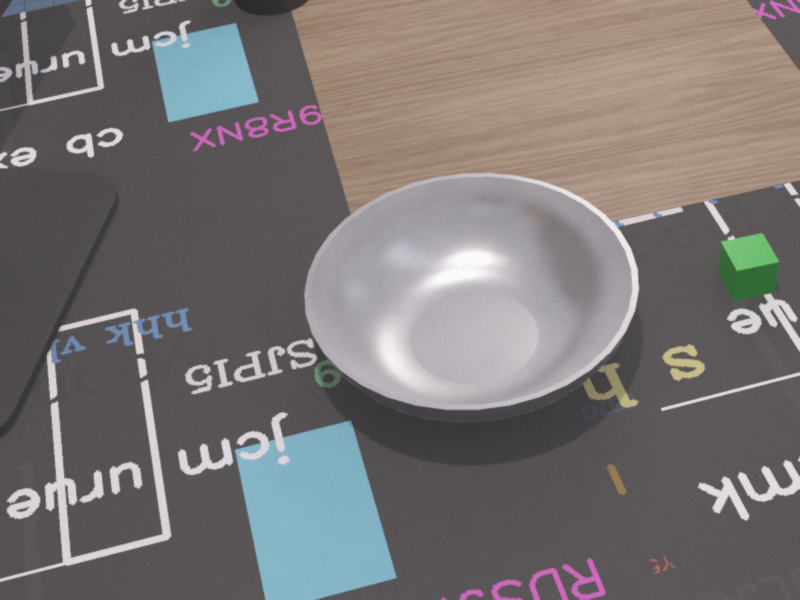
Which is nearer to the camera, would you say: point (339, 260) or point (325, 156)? Point (339, 260).
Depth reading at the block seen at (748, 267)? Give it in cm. 71.0 cm.
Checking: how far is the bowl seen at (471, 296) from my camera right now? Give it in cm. 74.1 cm.
